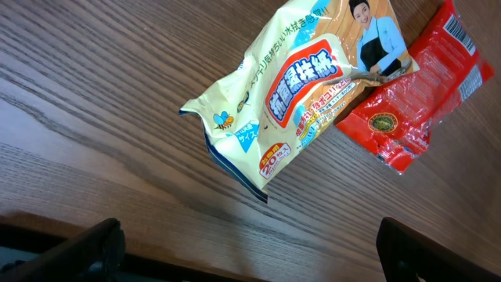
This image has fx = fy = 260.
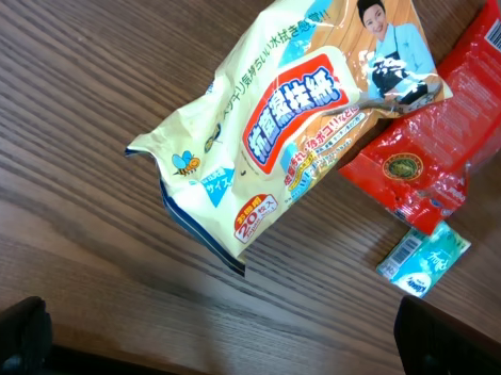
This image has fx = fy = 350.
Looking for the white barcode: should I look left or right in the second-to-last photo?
Right.

